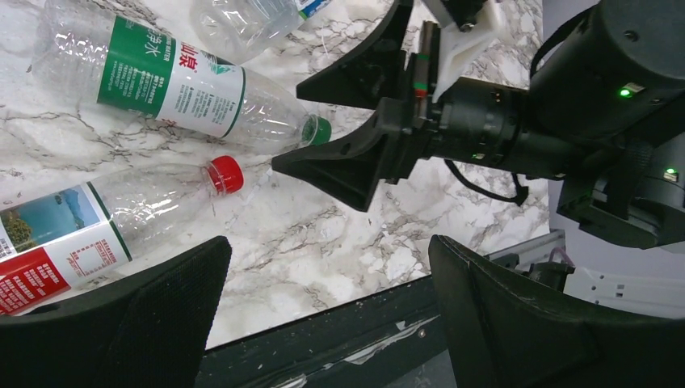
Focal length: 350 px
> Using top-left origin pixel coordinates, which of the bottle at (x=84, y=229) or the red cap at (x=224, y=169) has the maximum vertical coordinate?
the bottle
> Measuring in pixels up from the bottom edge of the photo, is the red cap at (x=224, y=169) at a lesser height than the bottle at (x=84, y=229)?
no
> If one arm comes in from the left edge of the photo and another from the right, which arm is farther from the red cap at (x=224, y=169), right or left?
right
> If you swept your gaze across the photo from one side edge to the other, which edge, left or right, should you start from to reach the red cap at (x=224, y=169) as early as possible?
left
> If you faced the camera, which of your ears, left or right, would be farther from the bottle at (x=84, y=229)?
left
